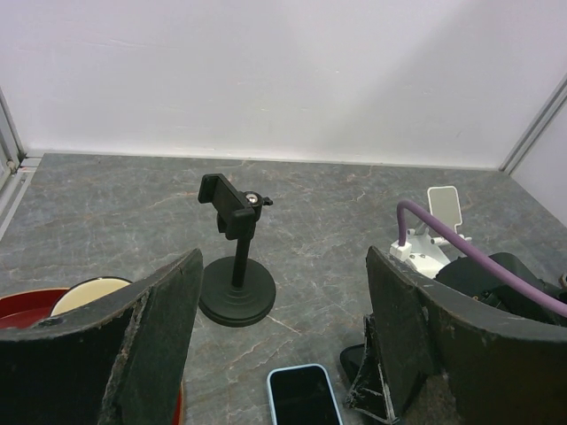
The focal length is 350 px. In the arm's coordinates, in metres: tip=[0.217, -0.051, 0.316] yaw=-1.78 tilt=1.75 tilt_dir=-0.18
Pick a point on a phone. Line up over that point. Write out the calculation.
Phone: pixel (299, 391)
Going straight down, the gripper lands: below the image
Gap right in the image: about 0.071 m
Gap up in the image: about 0.070 m
Image right, in the arm's axes = (cos(yaw), sin(yaw)) = (cos(-1.78), sin(-1.78)) = (-0.208, -0.978)
Image up, in the arm's axes = (-sin(yaw), cos(yaw)) = (0.978, -0.208)
Move = gap right * image right + gap up * image up = 0.071 * (-0.208, -0.978) + 0.070 * (0.978, -0.208) = (0.054, -0.084) m
New position = tip + move = (0.217, -0.051) + (0.054, -0.084) = (0.271, -0.135) m
Length of the move = sqrt(0.054^2 + (-0.084)^2) = 0.100 m
Lined up before moving (within 0.02 m)? 0.100 >= 0.02, so no
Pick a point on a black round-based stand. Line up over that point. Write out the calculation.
Black round-based stand: pixel (231, 305)
Going straight down, the gripper lands: below the image
Gap right in the image: about -0.020 m
Gap up in the image: about 0.170 m
Image right, in the arm's axes = (cos(yaw), sin(yaw)) = (cos(-1.78), sin(-1.78)) = (-0.208, -0.978)
Image up, in the arm's axes = (-sin(yaw), cos(yaw)) = (0.978, -0.208)
Move = gap right * image right + gap up * image up = -0.020 * (-0.208, -0.978) + 0.170 * (0.978, -0.208) = (0.170, -0.016) m
New position = tip + move = (0.217, -0.051) + (0.170, -0.016) = (0.387, -0.067) m
Length of the move = sqrt(0.170^2 + (-0.016)^2) = 0.171 m
Lined up before moving (within 0.02 m)? 0.171 >= 0.02, so no
